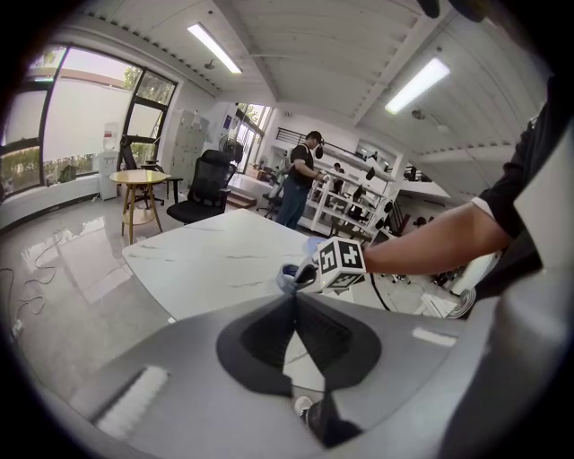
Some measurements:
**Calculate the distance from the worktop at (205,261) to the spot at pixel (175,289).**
Roughly 12.7 cm in a straight line.

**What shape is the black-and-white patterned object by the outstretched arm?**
Cube

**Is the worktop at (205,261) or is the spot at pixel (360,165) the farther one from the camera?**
The spot at pixel (360,165), it's more distant.

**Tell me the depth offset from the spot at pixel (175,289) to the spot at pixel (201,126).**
Close to 226.2 cm.

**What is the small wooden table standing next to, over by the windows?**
A black office chair

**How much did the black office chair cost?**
I can't tell the chair's price from the photo.

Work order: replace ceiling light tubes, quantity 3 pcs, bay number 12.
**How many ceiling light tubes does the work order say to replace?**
The work order says to replace 3 pcs.

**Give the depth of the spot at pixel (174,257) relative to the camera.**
31.5 cm or so.

